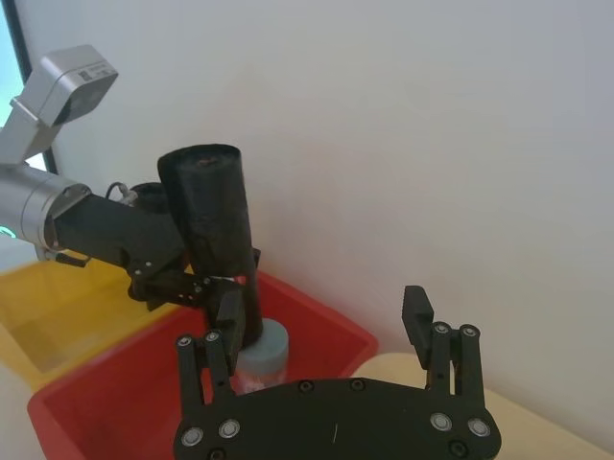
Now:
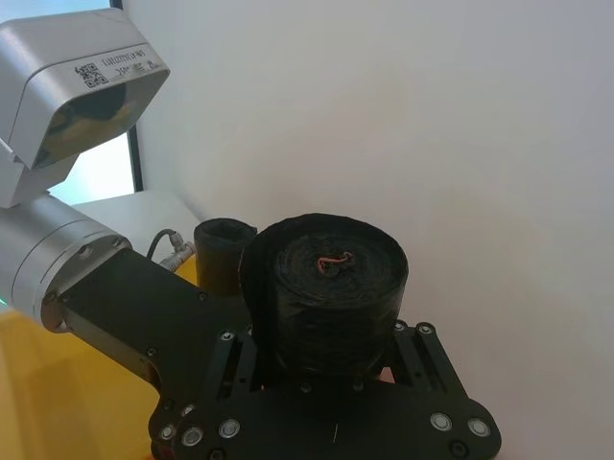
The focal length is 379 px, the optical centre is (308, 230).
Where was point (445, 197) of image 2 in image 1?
[297, 146]
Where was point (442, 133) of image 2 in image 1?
[289, 106]
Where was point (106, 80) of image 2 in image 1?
[92, 78]
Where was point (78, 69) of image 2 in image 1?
[79, 73]
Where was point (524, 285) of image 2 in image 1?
[346, 189]
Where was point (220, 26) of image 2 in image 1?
[124, 44]
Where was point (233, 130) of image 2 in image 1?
[147, 128]
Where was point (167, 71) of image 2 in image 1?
[117, 74]
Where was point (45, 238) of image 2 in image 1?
[37, 187]
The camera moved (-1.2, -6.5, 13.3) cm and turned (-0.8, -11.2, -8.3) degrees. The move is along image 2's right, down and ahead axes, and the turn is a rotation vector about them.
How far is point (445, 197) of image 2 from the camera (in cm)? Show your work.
In image 1: (297, 146)
Lens distortion: small
With the camera's turn undone = (297, 146) rotated by (0.8, 11.2, 8.3) degrees = (385, 144)
Disparity in x = 385 − 445 = -60 px
Pixels from centre = 385 − 308 = 77 px
Depth = (focal length × move right − pixels from centre × move ahead) / disparity = (379 × (-1.2) − 77 × 13.3) / (-60) = (-454.8 − 1024.1) / (-60) = -1478.9 / (-60) = 24.6 cm
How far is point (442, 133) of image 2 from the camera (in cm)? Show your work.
In image 1: (289, 106)
Lens distortion: small
With the camera's turn undone = (289, 106) rotated by (0.8, 11.2, 8.3) degrees = (382, 102)
Disparity in x = 382 − 442 = -60 px
Pixels from centre = 382 − 308 = 74 px
Depth = (focal length × move right − pixels from centre × move ahead) / disparity = (379 × (-1.2) − 74 × 13.3) / (-60) = (-454.8 − 984.2) / (-60) = -1439 / (-60) = 24.0 cm
